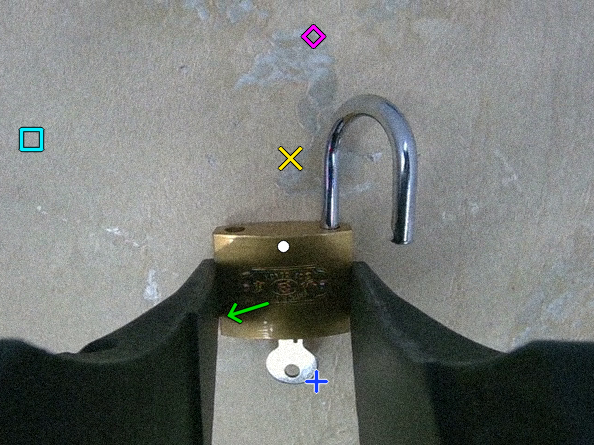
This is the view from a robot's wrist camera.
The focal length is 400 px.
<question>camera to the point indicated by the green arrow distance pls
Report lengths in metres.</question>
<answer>0.139</answer>
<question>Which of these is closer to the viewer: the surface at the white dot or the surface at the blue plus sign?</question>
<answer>surface at the white dot</answer>
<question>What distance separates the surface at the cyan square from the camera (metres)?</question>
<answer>0.141</answer>
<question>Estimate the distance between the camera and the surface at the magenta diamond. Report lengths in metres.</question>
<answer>0.132</answer>
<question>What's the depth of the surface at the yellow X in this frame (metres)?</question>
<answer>0.143</answer>
